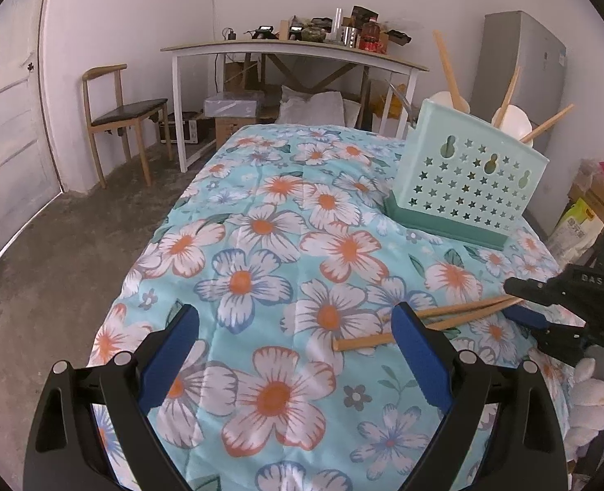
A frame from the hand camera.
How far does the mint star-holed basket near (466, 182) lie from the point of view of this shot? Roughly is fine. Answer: Its depth is about 22 cm.
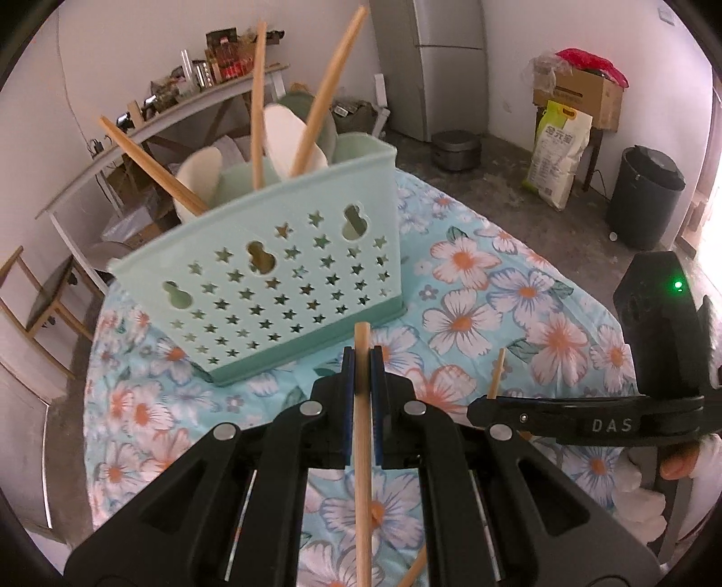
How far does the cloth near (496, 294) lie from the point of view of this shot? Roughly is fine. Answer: Its depth is about 23 cm.
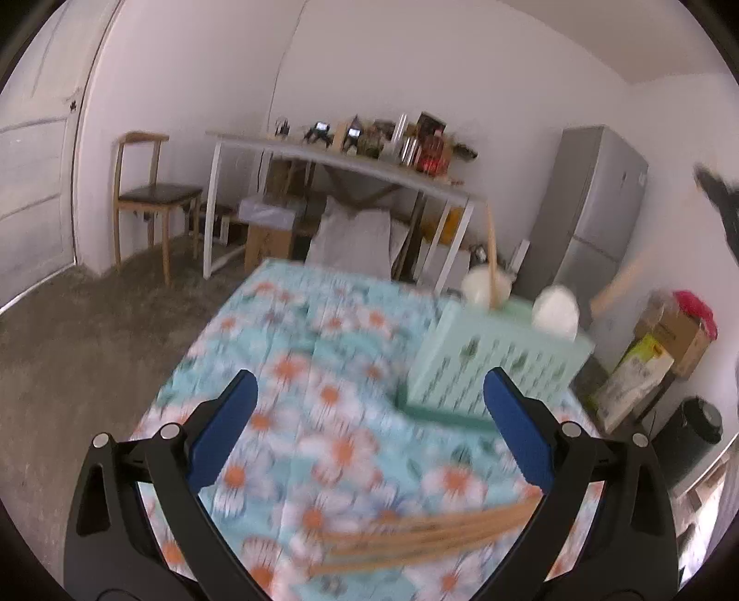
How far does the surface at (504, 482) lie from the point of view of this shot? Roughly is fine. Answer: Its depth is about 21 cm.
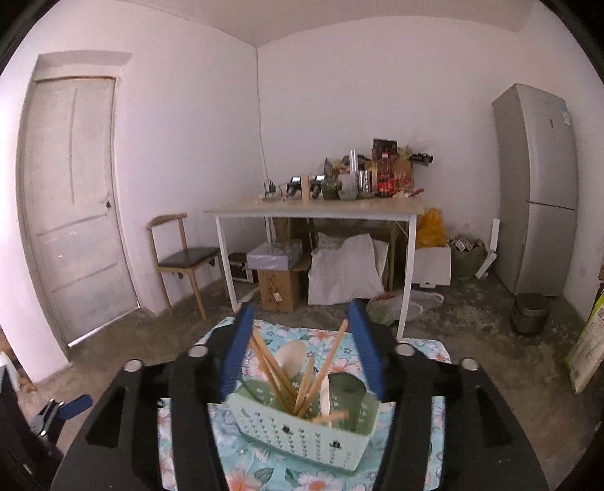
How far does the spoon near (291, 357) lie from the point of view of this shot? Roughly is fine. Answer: Its depth is about 27 cm.
